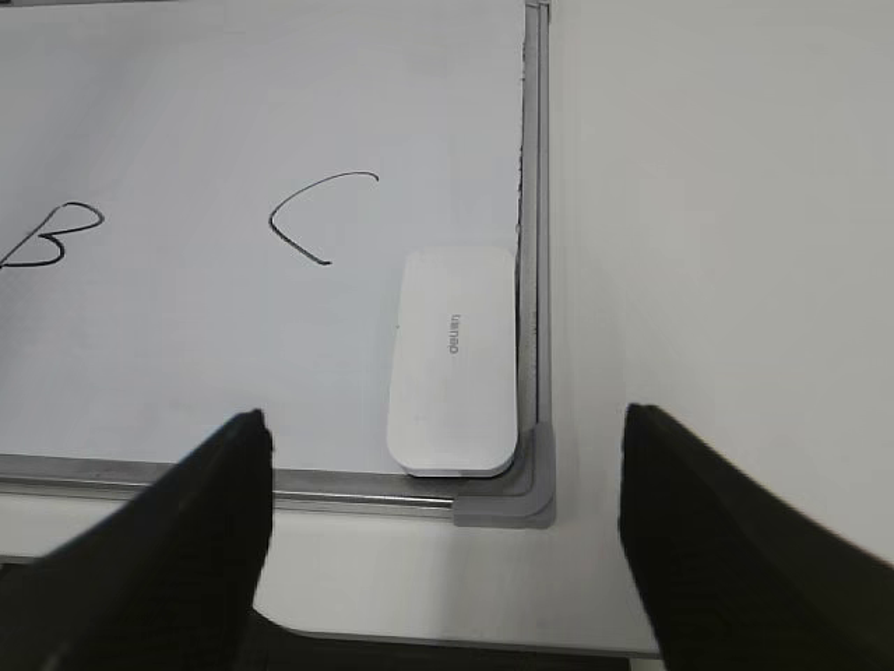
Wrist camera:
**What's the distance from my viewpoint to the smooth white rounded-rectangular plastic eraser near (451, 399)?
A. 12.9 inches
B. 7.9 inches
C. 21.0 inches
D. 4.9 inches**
A

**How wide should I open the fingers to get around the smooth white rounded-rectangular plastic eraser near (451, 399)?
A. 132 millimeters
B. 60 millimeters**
B

